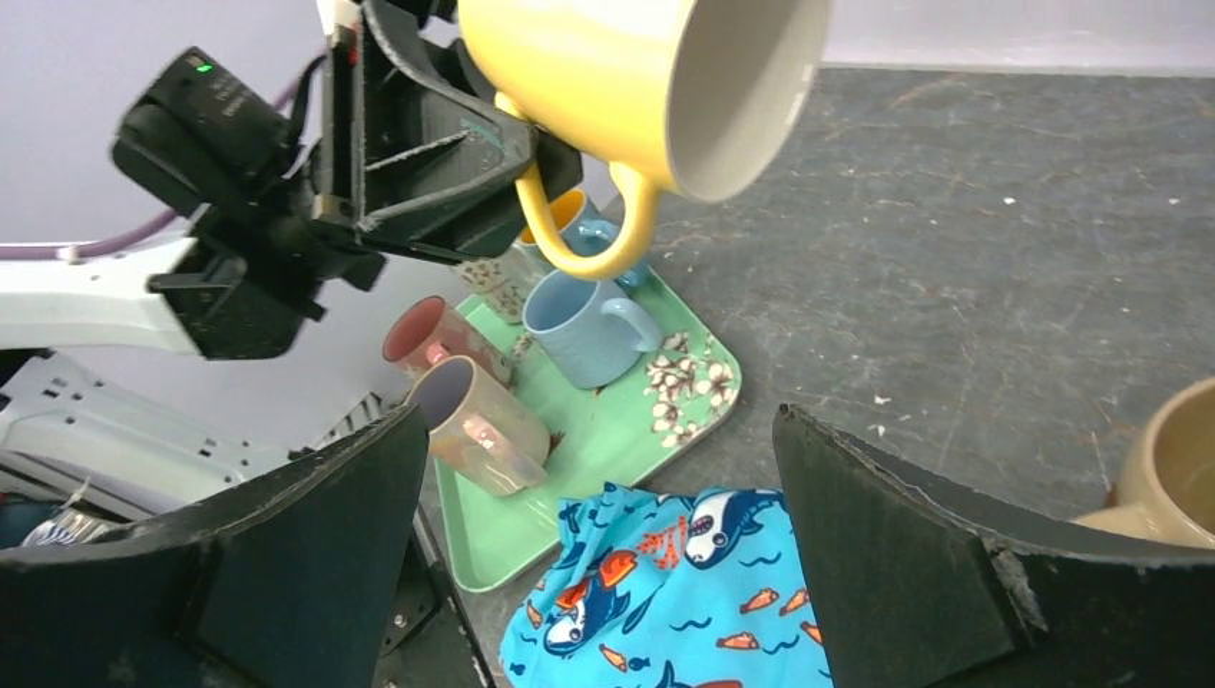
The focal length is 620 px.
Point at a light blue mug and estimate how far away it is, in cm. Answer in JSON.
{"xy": [588, 323], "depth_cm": 55.6}
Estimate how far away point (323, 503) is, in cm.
9.5
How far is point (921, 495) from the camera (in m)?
0.09
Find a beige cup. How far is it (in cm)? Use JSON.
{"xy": [1162, 498], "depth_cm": 24.0}
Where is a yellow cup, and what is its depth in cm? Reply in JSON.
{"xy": [664, 85], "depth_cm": 15.1}
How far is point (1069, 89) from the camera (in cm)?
52.5
